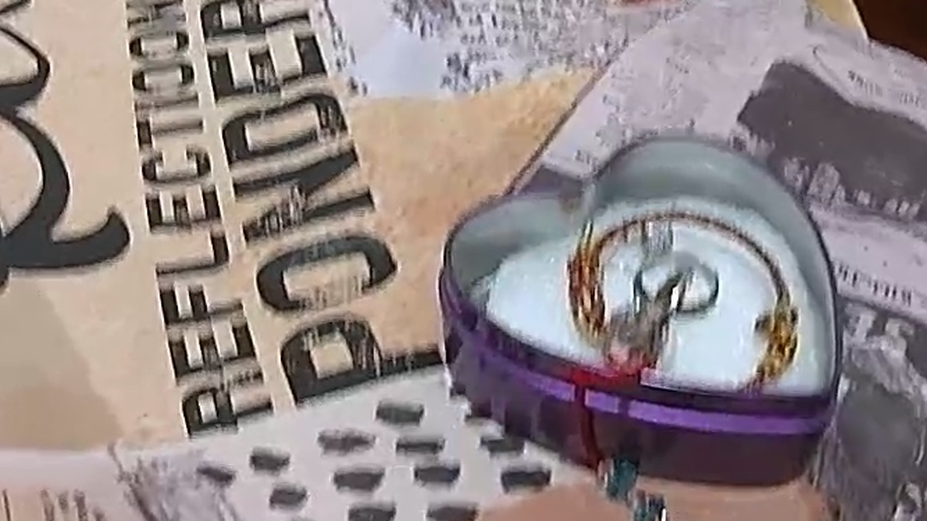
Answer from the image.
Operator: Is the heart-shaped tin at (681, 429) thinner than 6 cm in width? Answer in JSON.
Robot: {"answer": false}
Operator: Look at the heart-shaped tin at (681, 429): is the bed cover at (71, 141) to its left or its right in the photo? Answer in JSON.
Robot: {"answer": "left"}
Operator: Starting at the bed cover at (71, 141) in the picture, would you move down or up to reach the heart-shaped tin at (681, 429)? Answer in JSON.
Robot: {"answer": "down"}
